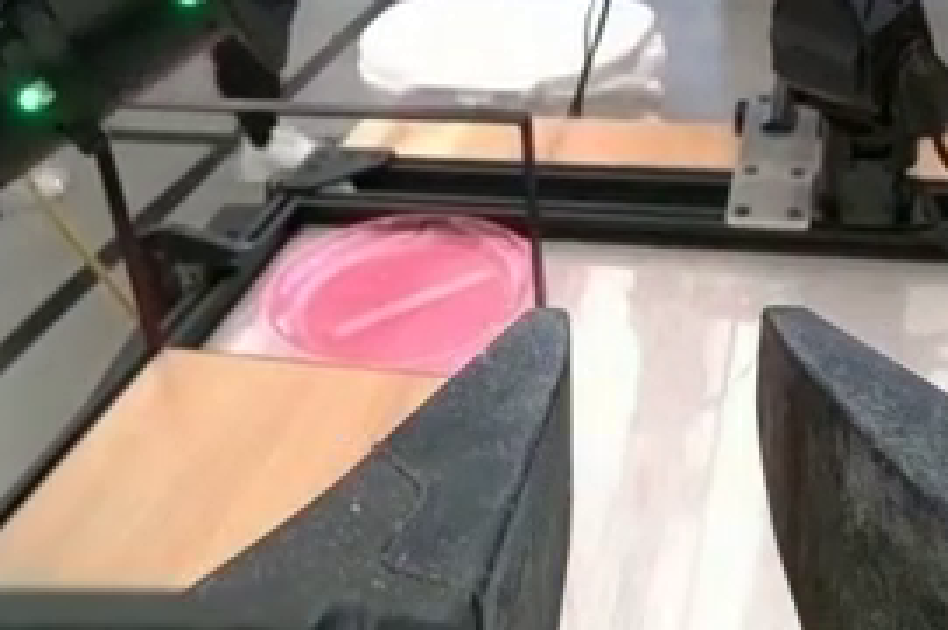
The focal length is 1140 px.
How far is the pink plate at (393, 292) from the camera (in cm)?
67.8
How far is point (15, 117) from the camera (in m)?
0.344
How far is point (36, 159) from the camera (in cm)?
35.6
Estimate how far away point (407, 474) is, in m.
0.072
